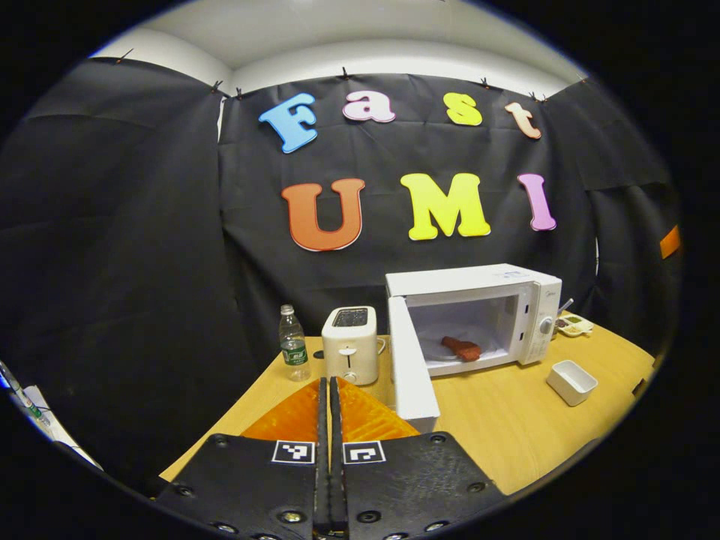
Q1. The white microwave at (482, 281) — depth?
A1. 469mm

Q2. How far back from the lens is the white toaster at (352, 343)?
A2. 453mm

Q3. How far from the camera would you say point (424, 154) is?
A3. 817mm

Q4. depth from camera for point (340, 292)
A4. 826mm

